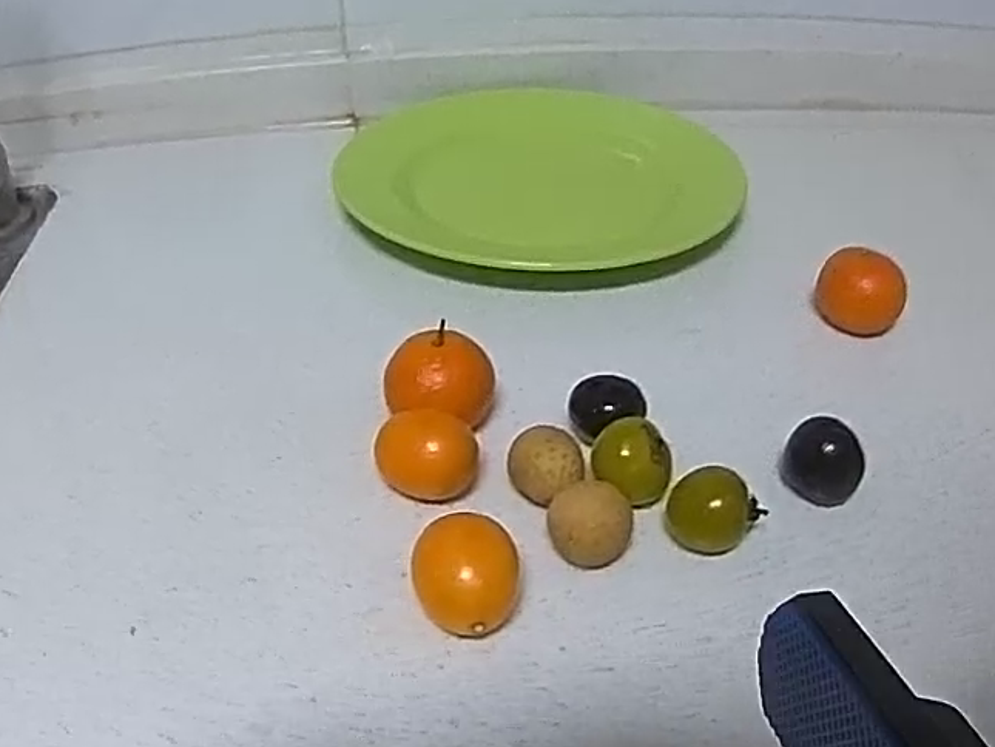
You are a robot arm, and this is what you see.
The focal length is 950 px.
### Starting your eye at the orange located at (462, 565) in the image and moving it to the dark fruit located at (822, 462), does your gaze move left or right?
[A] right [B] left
A

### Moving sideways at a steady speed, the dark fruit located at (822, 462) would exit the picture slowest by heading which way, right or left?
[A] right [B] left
B

